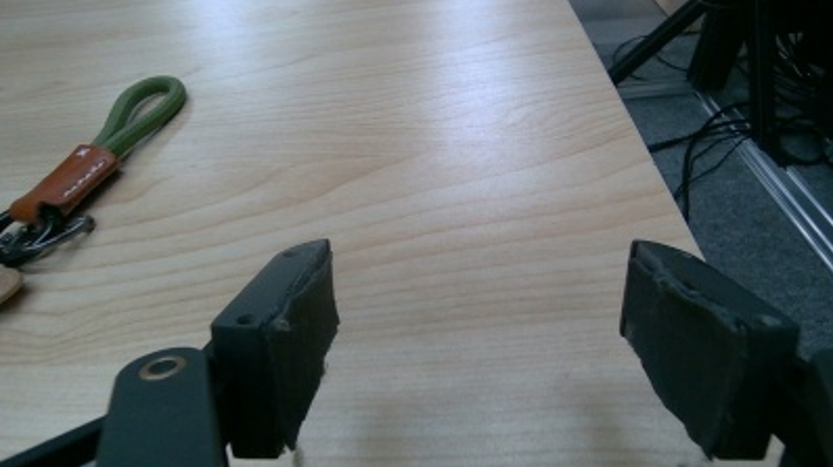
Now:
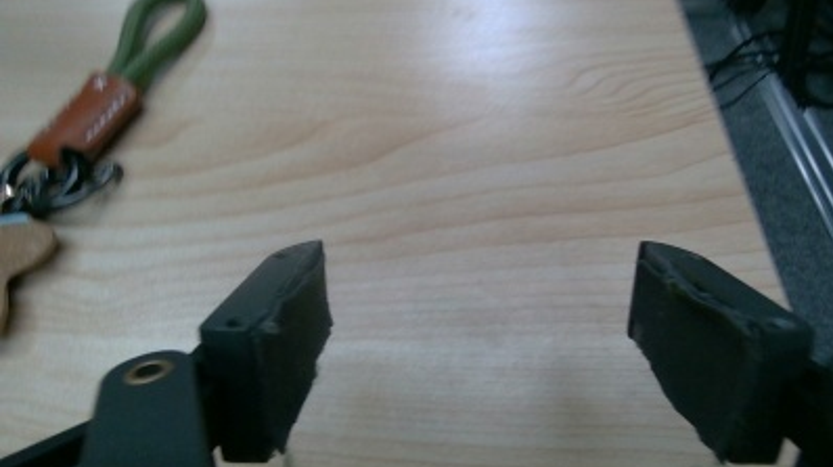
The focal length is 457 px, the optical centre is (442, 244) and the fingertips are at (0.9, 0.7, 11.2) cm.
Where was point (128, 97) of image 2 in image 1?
[107, 161]
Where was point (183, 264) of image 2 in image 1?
[138, 296]
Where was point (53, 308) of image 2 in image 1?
[7, 345]
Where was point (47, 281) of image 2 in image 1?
[6, 321]
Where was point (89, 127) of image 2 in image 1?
[68, 187]
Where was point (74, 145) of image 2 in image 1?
[51, 201]
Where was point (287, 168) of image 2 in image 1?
[242, 208]
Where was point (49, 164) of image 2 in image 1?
[28, 221]
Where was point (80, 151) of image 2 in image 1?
[56, 206]
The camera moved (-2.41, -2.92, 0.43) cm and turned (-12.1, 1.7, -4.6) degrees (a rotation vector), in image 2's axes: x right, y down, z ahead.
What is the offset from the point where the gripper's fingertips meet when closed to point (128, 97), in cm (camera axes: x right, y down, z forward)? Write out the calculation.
In image 1: (107, 161)
Lens distortion: small
With the camera's turn undone = (107, 161) rotated by (12.1, -1.7, 4.6) degrees = (73, 22)
Parallax in y = 22 − 97 = -75 px
Pixels from centre = 22 − 244 = -222 px
Depth = (focal length × move down − pixels from centre × move ahead) / parallax = (457 × (-2.92) − (-222) × 0.43) / (-75) = (-1334.44 − (-95.46)) / (-75) = -1238.98 / (-75) = 16.5 cm
Right of the camera = (x − centre x) × depth / focal length = (128 − 442) × 16.5 / 457 = -11.3 cm
Down from the camera = (y − centre y) × depth / focal length = (97 − 244) × 16.5 / 457 = -5.3 cm
Offset = (right, down, depth) − fingertips = (-11.3, -5.3, 16.5) − (0.9, 0.7, 11.2) = (-12.2, -6.0, 5.3) cm
If I closed now, would that point be between the fingertips? no
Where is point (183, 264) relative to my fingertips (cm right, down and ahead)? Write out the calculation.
In image 1: (138, 296)
Lens distortion: small
With the camera's turn undone = (138, 296) rotated by (12.1, -1.7, 4.6) degrees = (117, 174)
Parallax in y = 174 − 264 = -90 px
Pixels from centre = 174 − 244 = -70 px
Depth = (focal length × move down − pixels from centre × move ahead) / parallax = (457 × (-2.92) − (-70) × 0.43) / (-90) = (-1334.44 − (-30.1)) / (-90) = -1304.34 / (-90) = 14.5 cm
Right of the camera ≈ -8.4 cm
Down from the camera ≈ 0.7 cm
Offset = (right, down, depth) − fingertips = (-8.4, 0.7, 14.5) − (0.9, 0.7, 11.2) = (-9.3, 0.0, 3.3) cm
If I closed now, would that point be between the fingertips? no
